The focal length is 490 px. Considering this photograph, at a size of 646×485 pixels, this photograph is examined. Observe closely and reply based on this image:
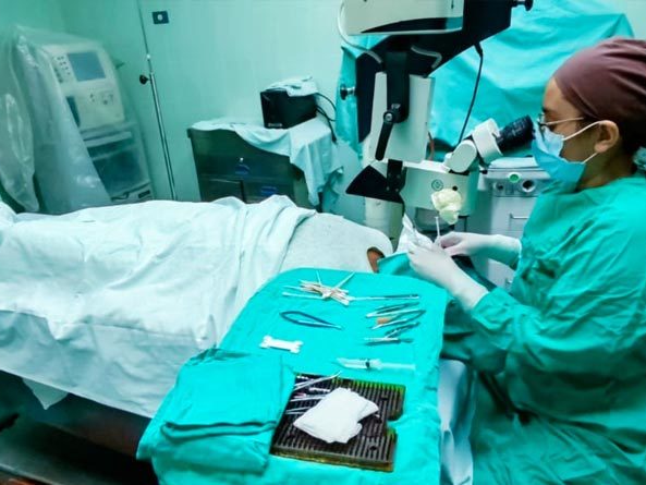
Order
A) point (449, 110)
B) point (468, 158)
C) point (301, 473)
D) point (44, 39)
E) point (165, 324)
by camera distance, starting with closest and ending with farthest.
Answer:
point (301, 473) < point (468, 158) < point (165, 324) < point (449, 110) < point (44, 39)

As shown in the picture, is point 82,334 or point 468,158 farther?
point 82,334

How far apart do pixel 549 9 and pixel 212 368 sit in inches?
80.9

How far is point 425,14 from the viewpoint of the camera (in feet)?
3.01

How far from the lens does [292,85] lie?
2.77 m

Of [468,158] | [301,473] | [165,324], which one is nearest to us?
[301,473]

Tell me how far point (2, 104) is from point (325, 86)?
1807 millimetres

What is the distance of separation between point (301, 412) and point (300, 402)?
2 cm

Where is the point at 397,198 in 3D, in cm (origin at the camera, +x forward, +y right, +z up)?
(118, 18, 10)

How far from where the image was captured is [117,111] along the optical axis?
306cm

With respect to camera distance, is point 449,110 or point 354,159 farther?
point 354,159

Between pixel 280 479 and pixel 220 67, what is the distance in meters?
2.92

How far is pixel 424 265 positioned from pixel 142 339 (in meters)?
0.76

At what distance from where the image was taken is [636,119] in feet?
2.70

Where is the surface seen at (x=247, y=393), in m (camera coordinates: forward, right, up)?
(0.71, -0.11, -0.22)

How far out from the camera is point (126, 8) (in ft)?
10.3

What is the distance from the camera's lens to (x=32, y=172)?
2.77 metres

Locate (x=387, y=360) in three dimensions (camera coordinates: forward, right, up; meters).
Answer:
(0.81, 0.11, -0.19)

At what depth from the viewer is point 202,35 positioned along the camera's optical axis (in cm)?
305

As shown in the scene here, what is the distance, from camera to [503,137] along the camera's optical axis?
3.25 ft

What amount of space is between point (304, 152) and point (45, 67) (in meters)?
1.48

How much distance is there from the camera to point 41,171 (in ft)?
9.55
